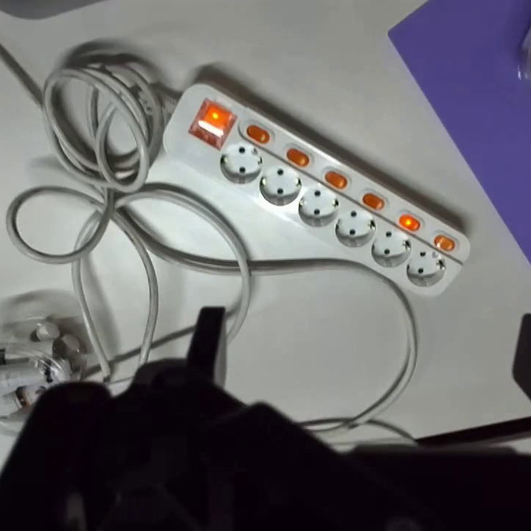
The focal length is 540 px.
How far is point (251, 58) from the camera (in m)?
0.499
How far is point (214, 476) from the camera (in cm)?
9.7
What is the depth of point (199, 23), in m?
0.488
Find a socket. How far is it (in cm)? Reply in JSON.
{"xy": [320, 201], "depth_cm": 52.9}
